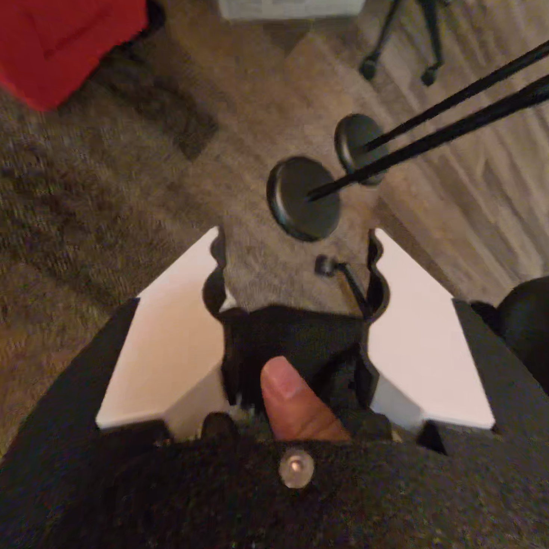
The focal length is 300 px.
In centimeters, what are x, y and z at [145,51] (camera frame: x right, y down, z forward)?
(-27.2, -47.9, 65.0)

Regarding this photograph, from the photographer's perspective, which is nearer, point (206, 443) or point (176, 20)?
point (206, 443)

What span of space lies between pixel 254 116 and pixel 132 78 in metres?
0.279

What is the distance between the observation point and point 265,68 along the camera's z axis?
2.621ft

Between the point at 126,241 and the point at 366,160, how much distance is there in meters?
0.738

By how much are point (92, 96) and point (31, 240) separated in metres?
0.296

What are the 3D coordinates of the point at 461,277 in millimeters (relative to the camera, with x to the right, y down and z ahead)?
(805, 11, 1217)

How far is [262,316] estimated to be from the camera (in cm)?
47.9

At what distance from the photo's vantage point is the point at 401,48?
1119mm

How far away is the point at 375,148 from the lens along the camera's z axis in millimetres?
932

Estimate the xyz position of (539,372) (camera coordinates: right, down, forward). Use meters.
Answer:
(0.278, 0.102, 0.295)

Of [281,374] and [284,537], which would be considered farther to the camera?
[281,374]

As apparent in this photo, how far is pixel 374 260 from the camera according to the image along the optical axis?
119 millimetres

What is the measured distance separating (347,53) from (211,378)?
47.65 inches

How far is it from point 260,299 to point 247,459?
69.6 centimetres

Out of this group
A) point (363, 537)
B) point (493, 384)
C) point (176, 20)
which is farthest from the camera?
point (176, 20)

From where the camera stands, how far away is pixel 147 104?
645 mm

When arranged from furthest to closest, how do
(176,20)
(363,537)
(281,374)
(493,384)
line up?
(176,20) > (281,374) > (493,384) > (363,537)

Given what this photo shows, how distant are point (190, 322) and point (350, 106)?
42.36 inches

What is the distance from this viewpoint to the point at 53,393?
0.231ft

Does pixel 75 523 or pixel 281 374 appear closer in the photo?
pixel 75 523

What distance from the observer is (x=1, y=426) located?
0.513 metres

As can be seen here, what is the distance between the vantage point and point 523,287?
378 mm
